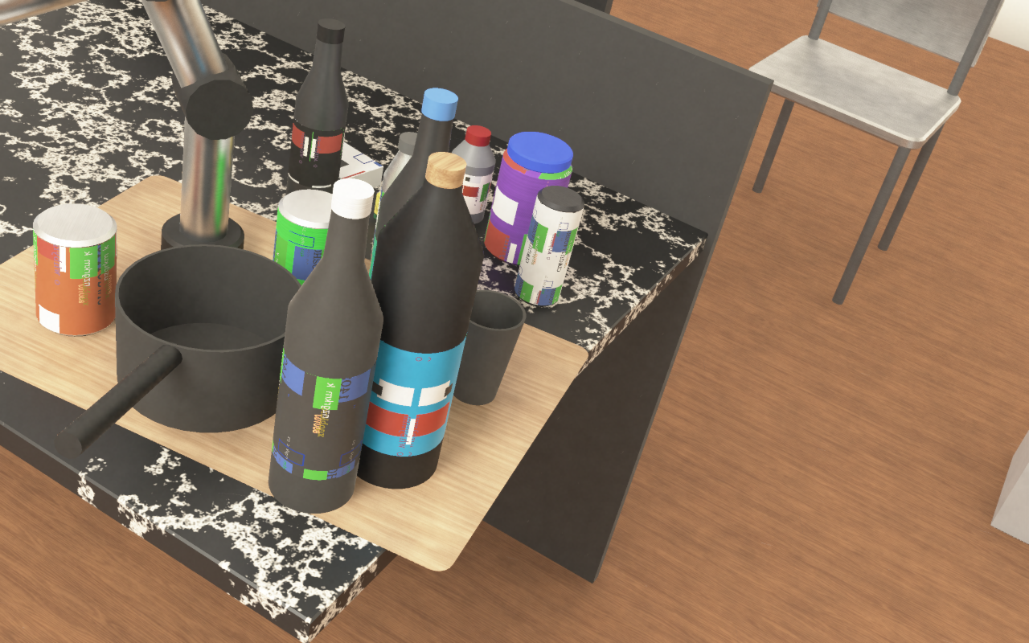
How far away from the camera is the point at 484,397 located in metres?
1.165

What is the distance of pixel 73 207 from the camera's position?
3.649ft

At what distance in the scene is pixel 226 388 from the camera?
3.392ft

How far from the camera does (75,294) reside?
1.098m

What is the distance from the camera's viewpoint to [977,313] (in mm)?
2982

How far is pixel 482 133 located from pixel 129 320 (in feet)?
1.780

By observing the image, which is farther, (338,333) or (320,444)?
(320,444)

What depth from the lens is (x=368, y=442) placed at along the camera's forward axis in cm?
102.6

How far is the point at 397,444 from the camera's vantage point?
3.343 ft

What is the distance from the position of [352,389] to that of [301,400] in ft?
0.140

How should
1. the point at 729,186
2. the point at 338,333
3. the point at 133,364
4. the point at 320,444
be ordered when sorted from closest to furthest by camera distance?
the point at 338,333 → the point at 320,444 → the point at 133,364 → the point at 729,186

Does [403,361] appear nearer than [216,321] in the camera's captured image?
Yes

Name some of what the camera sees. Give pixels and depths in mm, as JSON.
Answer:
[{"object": "cup", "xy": [488, 346], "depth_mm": 1118}, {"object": "can", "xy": [75, 269], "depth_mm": 1082}]

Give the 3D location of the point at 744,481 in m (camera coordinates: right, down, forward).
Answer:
(0.443, 0.307, 2.248)

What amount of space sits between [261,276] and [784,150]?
8.823ft

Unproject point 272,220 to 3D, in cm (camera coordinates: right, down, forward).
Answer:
(-28.4, -11.8, 137.1)

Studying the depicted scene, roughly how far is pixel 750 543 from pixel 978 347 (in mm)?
1071

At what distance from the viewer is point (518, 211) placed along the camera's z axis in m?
1.353
